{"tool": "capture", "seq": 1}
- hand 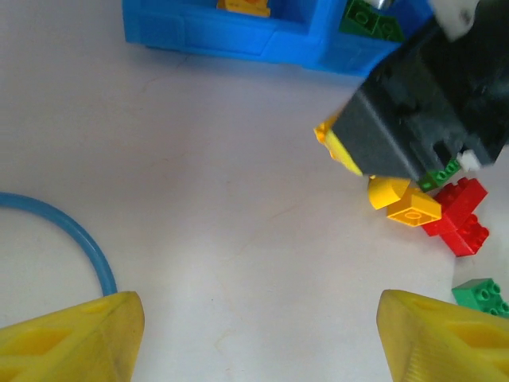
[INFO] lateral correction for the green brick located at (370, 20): Right.
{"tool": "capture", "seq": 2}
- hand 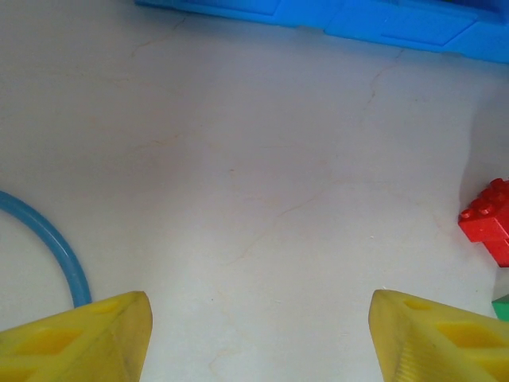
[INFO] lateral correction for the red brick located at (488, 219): Right 0.171 meters.
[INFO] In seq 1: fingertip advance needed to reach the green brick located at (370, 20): 0.283 meters.
